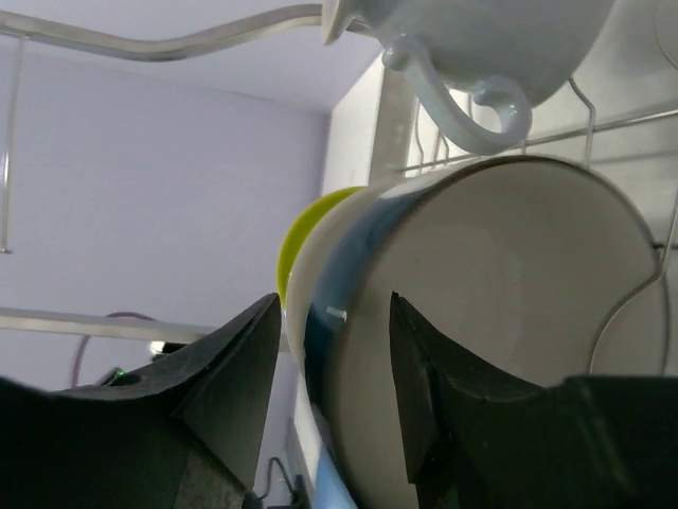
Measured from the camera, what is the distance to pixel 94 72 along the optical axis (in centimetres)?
83.6

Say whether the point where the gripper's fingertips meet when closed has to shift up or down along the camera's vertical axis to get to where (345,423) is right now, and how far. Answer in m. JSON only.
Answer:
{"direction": "down", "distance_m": 0.031}

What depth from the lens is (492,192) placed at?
13.9 centimetres

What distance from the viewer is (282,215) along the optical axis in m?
0.949

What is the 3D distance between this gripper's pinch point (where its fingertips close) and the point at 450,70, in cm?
10.9

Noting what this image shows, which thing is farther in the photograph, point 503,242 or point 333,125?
point 333,125

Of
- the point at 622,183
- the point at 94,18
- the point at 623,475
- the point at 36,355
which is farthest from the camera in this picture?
the point at 36,355

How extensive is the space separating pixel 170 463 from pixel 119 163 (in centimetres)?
93.5

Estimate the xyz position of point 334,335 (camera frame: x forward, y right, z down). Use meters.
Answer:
(0.121, -0.004, 0.024)

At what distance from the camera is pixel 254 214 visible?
0.933m

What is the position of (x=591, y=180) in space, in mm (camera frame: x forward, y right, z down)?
(135, 80, -23)

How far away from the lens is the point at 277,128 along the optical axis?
0.937 m

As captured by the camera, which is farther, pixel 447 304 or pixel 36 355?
pixel 36 355

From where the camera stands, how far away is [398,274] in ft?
0.486

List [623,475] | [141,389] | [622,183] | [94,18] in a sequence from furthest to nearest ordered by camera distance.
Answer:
1. [94,18]
2. [622,183]
3. [141,389]
4. [623,475]

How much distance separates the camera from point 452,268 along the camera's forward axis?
15.4 cm

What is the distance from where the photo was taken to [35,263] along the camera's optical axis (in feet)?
2.698

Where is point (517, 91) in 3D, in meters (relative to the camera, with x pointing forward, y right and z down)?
(0.174, 0.072, -0.068)

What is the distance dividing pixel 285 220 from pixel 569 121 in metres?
0.773

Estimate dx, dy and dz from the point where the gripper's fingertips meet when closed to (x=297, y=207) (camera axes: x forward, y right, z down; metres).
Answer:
(0.808, -0.110, -0.121)

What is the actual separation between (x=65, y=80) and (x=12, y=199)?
25.9 centimetres

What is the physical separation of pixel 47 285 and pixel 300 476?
628 mm

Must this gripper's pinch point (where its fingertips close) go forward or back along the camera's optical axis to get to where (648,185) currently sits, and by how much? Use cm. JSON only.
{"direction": "forward", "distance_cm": 2.7}

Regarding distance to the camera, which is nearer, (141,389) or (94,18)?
(141,389)

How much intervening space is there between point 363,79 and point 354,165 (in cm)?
15.5

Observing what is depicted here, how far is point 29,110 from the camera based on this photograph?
80.8cm

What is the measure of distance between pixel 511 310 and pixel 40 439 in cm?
15.5
